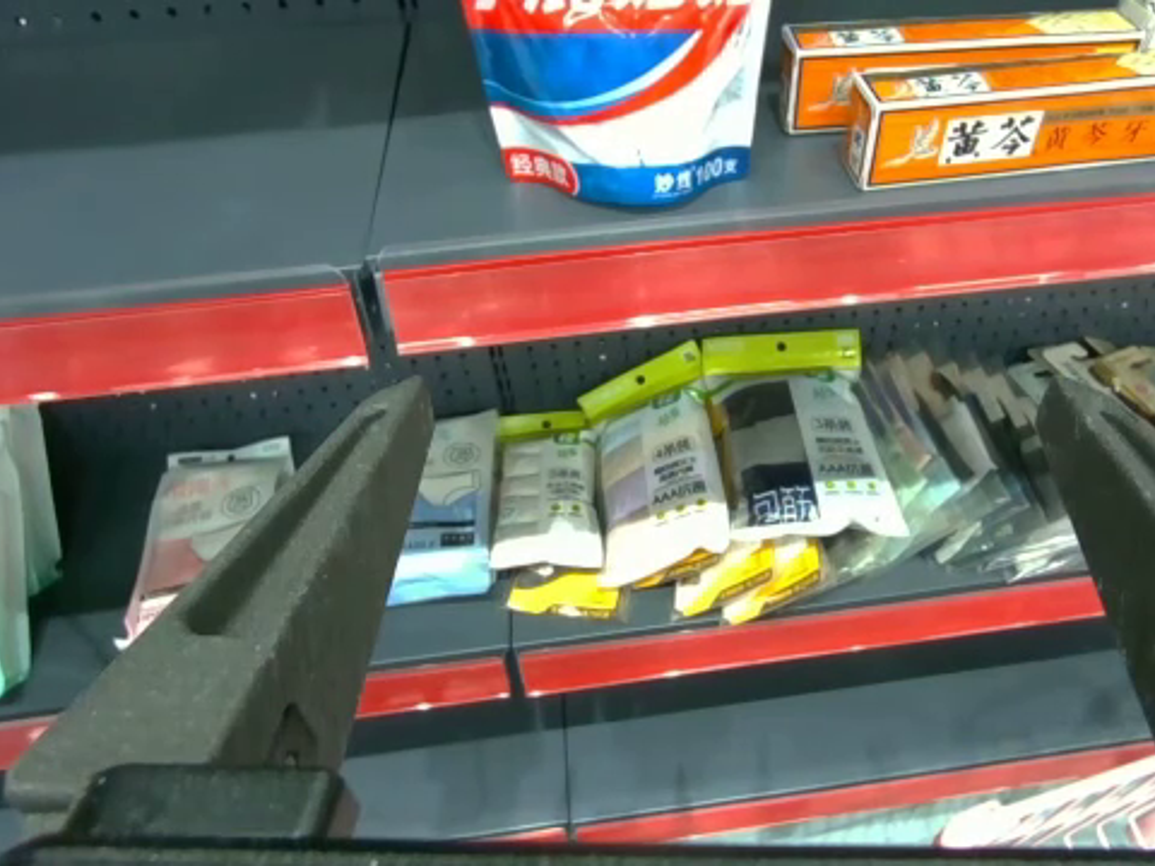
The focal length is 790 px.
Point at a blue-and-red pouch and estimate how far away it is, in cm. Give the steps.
Position in the image: (614, 97)
Opposite edges: (489, 104), (754, 104)
Size in pixels = 754 − 489 = 265 px
Actual size ≈ 12.3 cm
Depth = focal length × actual size / size in pixels = 790 × 12.3 / 265 = 36.7 cm
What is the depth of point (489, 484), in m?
0.71
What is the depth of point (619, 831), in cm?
90.9
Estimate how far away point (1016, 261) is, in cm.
37.9
